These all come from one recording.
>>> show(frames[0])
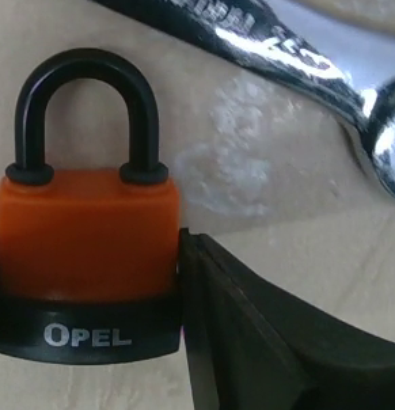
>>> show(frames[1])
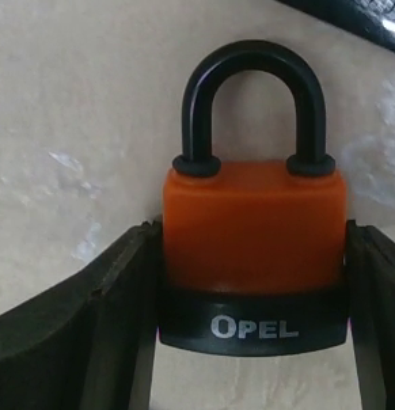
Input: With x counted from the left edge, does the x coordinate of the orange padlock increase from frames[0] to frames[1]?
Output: yes
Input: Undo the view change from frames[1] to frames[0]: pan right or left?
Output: left
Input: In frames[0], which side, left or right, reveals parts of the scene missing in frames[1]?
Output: right
